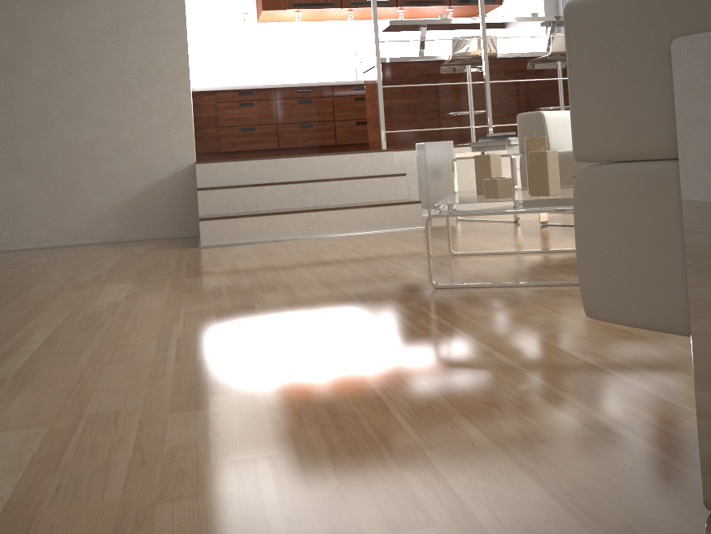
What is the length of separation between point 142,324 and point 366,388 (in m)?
0.87

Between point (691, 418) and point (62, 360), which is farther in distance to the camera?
point (62, 360)

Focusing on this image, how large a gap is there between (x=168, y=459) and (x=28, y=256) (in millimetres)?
3157

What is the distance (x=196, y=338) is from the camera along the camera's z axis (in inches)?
68.4

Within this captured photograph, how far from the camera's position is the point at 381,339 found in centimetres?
161

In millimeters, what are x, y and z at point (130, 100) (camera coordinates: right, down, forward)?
(-1374, -1006, 4225)

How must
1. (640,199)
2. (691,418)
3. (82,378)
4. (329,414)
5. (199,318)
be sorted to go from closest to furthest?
(640,199) → (691,418) → (329,414) → (82,378) → (199,318)

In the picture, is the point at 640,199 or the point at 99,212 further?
the point at 99,212

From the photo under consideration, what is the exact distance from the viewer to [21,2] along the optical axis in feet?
13.2

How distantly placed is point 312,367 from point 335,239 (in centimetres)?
224

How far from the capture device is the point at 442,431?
108cm

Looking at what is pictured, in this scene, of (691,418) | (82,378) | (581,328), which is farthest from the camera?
(581,328)

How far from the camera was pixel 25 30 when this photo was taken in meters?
4.04

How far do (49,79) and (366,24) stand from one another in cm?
472

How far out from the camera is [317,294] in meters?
2.19

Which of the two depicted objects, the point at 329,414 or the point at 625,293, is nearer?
the point at 625,293

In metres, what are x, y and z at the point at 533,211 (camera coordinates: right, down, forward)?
(0.51, -0.16, 2.06)

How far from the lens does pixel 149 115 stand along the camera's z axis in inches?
168

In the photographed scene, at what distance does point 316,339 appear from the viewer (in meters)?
1.65

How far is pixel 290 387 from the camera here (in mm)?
1323

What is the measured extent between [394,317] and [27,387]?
0.84 meters

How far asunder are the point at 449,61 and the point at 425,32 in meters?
0.53

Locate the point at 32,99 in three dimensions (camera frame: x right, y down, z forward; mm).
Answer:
(-1919, -984, 4105)
